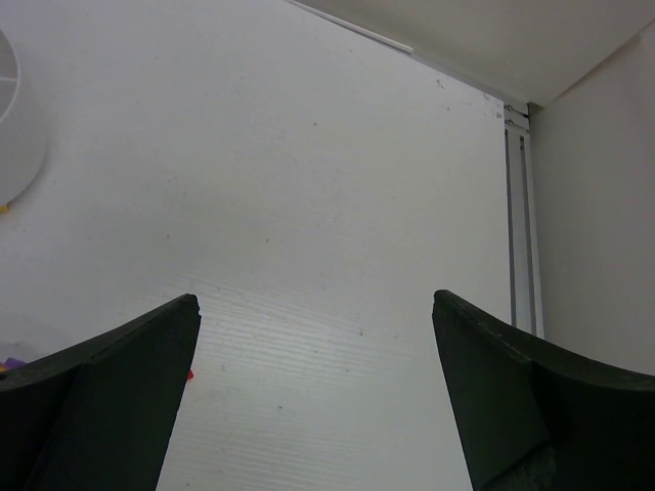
Determine the additional camera distance of pixel (93, 112) over pixel (487, 359). Measure in inches. Digits only.
Answer:
10.6
Pixel (60, 420) — depth (inches)? Digits only.
Answer:
2.9
Measured from the camera, is pixel (357, 311) farther than pixel (622, 385)? (Y/N)
Answer:
Y.
What's the z-distance of pixel (425, 441) from the camera (inches)? Digits only.
Answer:
14.3
How far into the scene is pixel (364, 461), counting from the camera (inches)? Digits only.
Answer:
13.4
